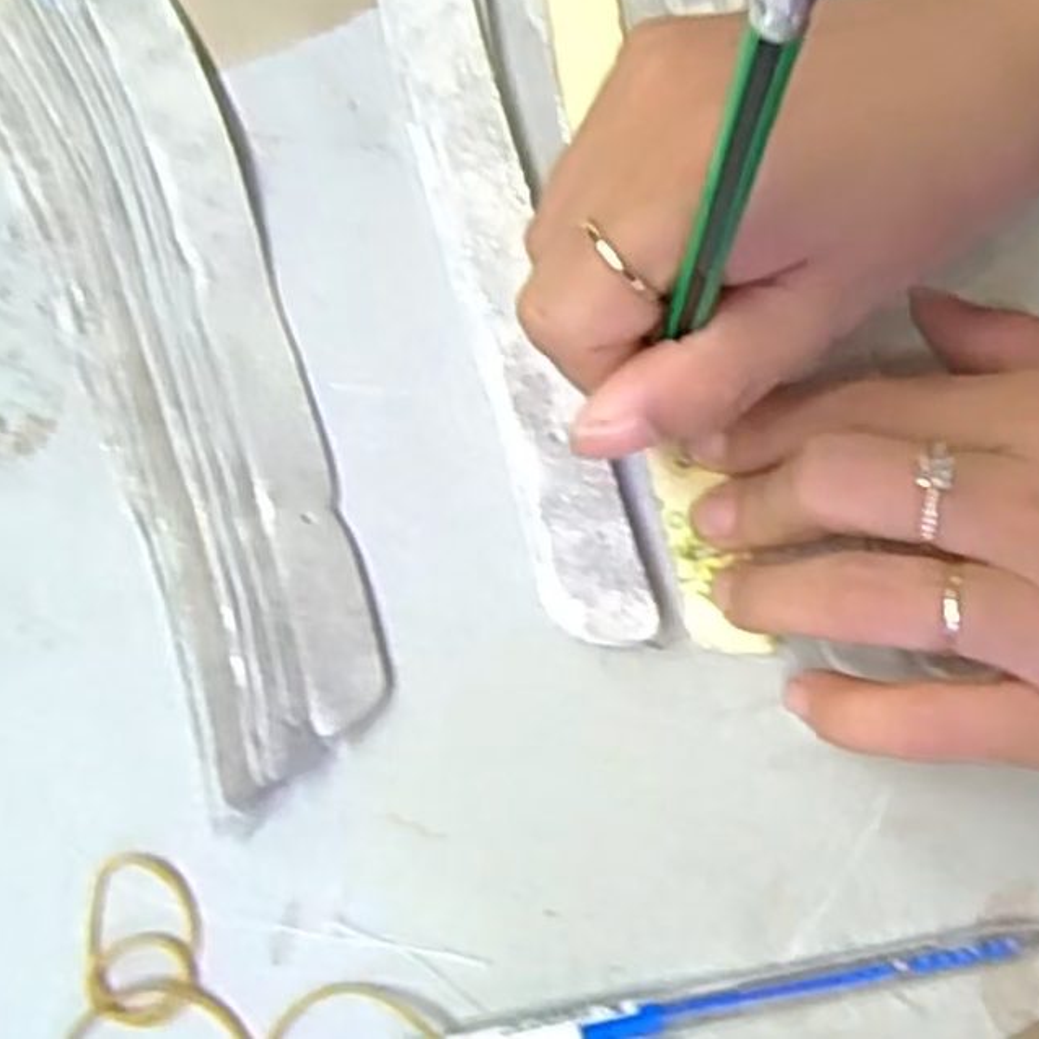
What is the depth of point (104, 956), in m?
0.238
